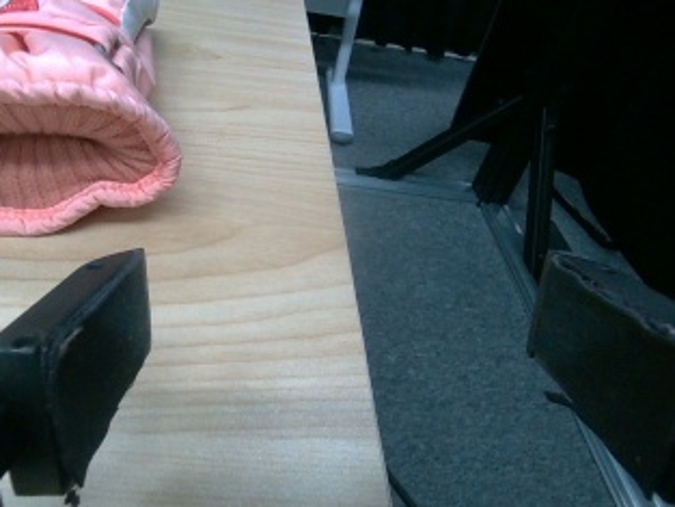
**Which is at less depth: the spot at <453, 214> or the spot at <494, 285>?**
the spot at <494, 285>

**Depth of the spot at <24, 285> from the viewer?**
approximately 137 mm

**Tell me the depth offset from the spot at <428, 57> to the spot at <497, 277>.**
approximately -1003 mm

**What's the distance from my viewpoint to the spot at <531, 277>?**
approximately 1111 mm

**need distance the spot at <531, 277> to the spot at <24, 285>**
approximately 1112 mm

